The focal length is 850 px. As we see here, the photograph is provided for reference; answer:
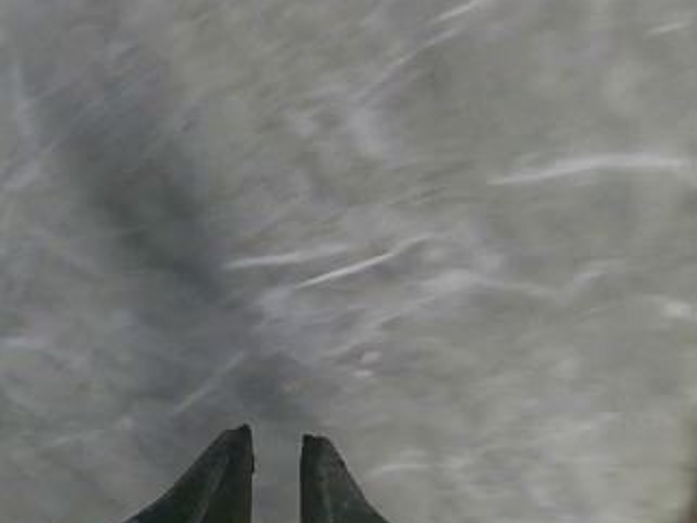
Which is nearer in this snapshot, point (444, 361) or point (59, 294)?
point (59, 294)

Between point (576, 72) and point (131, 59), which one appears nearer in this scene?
point (131, 59)

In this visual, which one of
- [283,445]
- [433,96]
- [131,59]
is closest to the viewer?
[131,59]

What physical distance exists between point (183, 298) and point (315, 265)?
0.03 metres

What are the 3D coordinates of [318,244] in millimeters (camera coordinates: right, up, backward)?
(-6, 3, -166)

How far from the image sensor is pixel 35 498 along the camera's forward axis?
0.554 ft

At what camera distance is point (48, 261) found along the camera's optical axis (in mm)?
150

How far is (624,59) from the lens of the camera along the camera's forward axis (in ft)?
0.56

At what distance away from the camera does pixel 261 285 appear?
0.543ft

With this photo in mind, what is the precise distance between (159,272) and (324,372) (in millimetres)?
43

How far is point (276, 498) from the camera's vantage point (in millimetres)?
189

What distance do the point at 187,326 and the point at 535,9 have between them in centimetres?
8.7

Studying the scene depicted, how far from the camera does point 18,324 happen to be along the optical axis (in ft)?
0.50

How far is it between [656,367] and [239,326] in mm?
107

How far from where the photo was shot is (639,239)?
7.53 inches

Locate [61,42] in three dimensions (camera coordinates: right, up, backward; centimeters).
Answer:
(-4.5, 3.5, -13.6)

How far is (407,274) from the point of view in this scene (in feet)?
0.57

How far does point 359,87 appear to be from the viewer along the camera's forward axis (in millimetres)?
156

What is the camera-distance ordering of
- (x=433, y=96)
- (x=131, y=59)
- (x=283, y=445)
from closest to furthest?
1. (x=131, y=59)
2. (x=433, y=96)
3. (x=283, y=445)

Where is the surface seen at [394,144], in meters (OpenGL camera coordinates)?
(0.008, 0.022, -0.163)

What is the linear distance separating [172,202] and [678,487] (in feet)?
0.54

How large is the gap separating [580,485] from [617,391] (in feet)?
0.10

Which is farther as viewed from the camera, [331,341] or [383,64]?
[331,341]
